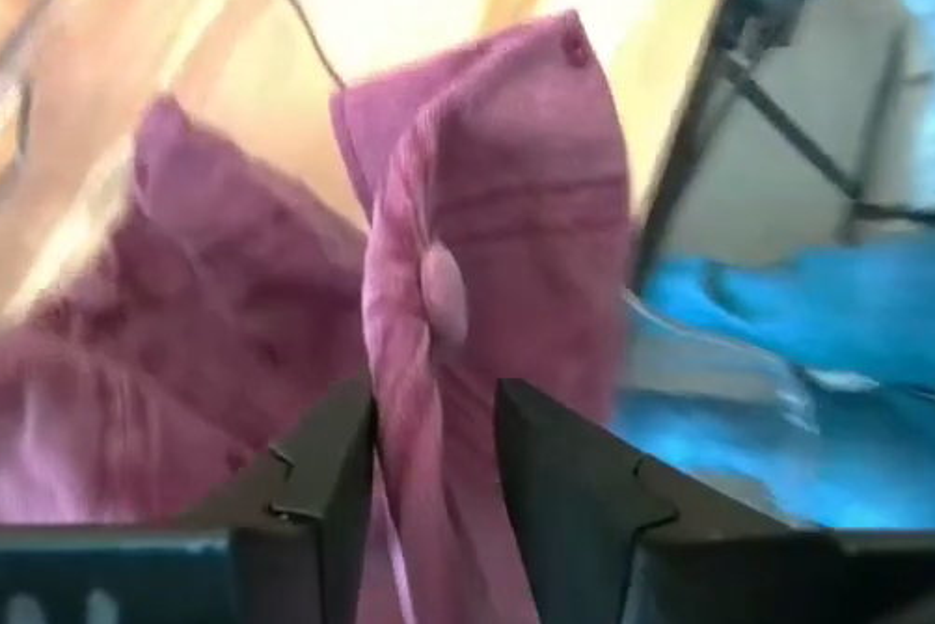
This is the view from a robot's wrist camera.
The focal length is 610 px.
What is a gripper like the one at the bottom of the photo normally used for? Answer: It is used for grasping and holding things.
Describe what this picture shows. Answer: A gripper with two dark jaws is around a folded edge of pinkish-purple fabric, with a wooden-looking surface behind it and bright blue material off to the right.
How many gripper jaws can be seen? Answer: Two gripper jaws can be seen.
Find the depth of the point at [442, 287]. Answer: Estimated at 10.3 cm.
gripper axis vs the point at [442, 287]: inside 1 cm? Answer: No.
